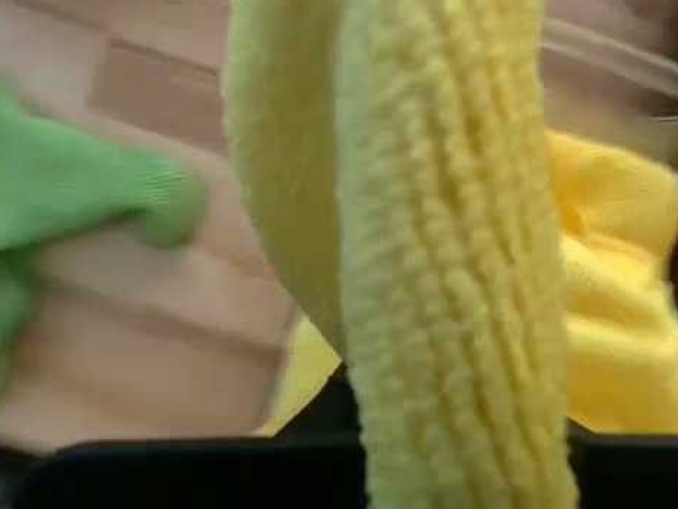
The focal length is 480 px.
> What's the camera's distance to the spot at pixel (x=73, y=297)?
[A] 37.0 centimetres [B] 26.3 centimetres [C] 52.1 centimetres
B
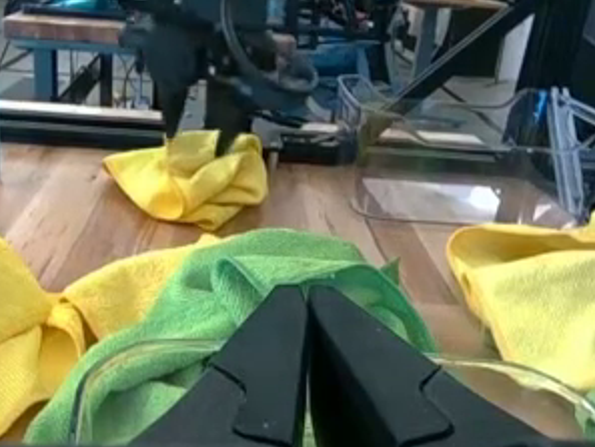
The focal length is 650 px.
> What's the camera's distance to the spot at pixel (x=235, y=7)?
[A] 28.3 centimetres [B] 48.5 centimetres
B
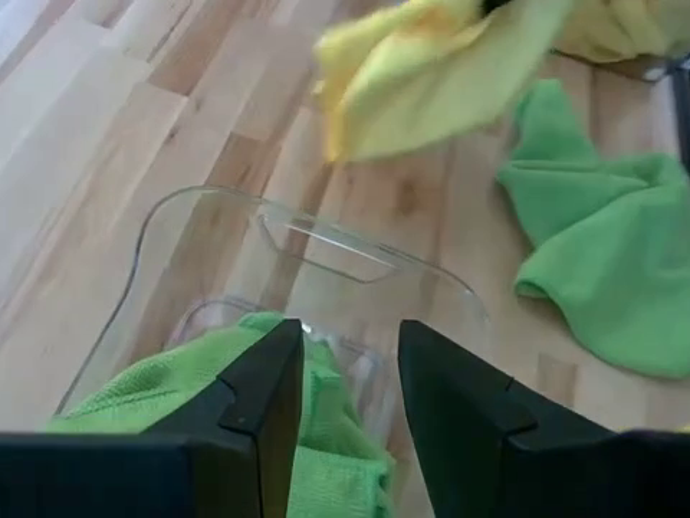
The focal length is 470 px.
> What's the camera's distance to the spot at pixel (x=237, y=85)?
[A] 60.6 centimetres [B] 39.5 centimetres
B
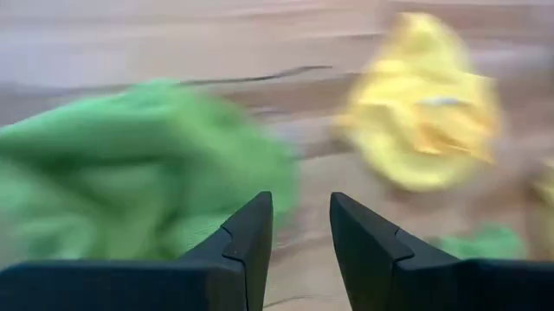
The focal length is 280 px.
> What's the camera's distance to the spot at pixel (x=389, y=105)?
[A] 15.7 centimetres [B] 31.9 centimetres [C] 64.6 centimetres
B
